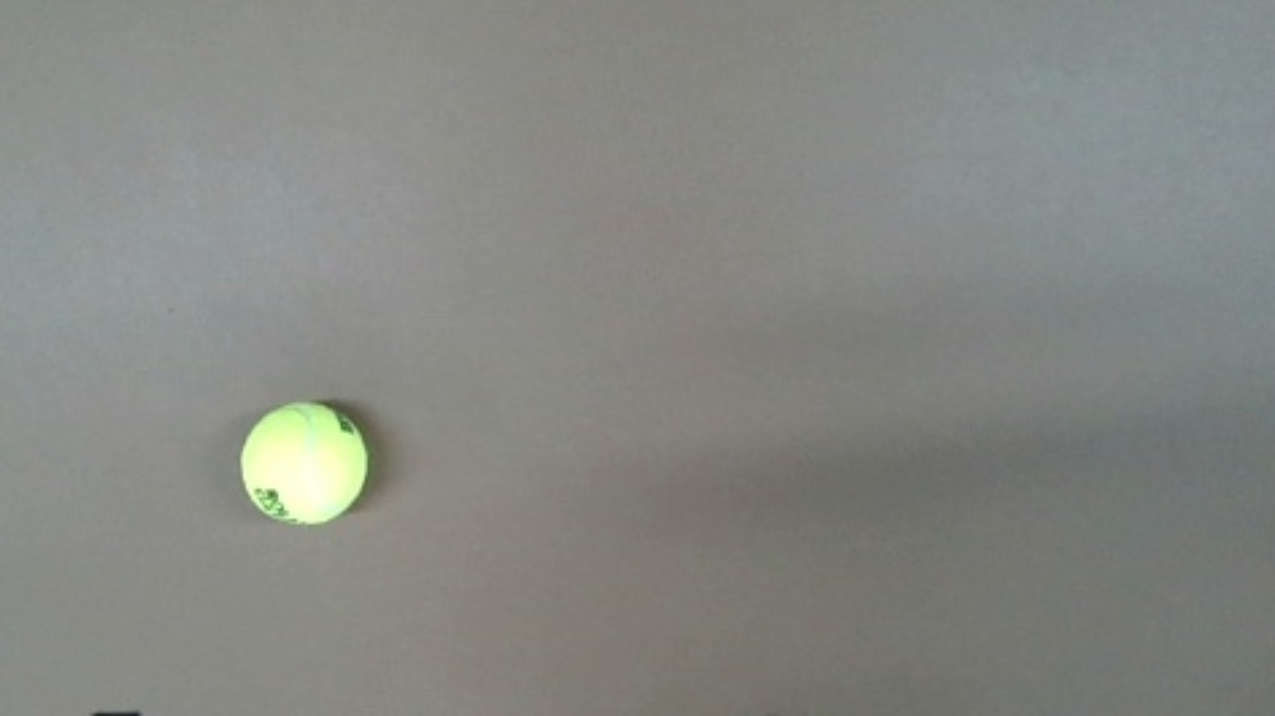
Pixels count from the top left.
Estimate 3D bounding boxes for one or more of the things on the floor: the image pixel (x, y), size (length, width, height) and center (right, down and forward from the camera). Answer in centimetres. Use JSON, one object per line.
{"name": "yellow tennis ball", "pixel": [303, 463], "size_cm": [6.7, 6.4, 4.4], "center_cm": [-18.6, 5.8, 57.7]}

